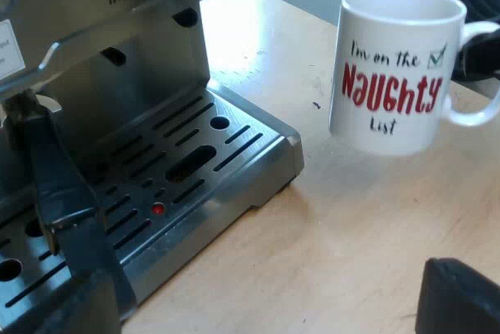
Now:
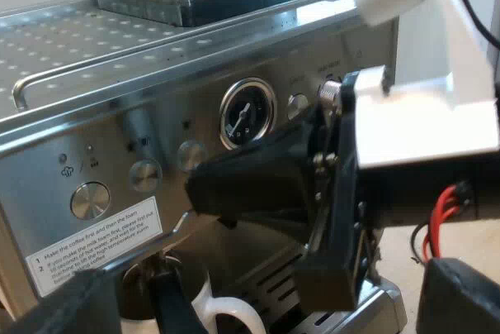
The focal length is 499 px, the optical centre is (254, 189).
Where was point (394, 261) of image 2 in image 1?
[296, 106]
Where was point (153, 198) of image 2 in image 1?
[7, 21]
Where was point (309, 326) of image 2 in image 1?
[208, 173]
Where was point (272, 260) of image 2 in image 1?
[169, 102]
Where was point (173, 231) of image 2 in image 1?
[40, 67]
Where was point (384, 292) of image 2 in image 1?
[285, 138]
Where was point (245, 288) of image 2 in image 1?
[139, 133]
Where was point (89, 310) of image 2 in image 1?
on the gripper
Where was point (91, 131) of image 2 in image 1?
out of view
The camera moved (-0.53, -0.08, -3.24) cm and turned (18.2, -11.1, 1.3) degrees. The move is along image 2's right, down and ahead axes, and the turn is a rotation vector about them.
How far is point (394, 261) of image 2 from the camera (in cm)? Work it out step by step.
Match in image 1: (296, 106)
Lens distortion: small
Corrected for the turn = (296, 106) rotated by (-18.2, 11.1, -1.3) degrees = (397, 264)
Shift in x = 397 − 394 = 3 px, too small to triangulate
Depth by eye ≈ 60.1 cm
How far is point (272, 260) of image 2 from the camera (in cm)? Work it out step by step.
Match in image 1: (169, 102)
Lens distortion: small
Corrected for the turn = (169, 102) rotated by (-18.2, 11.1, -1.3) degrees = (267, 263)
Shift in x = 267 − 272 = -5 px, too small to triangulate
Depth by eye ≈ 52.8 cm
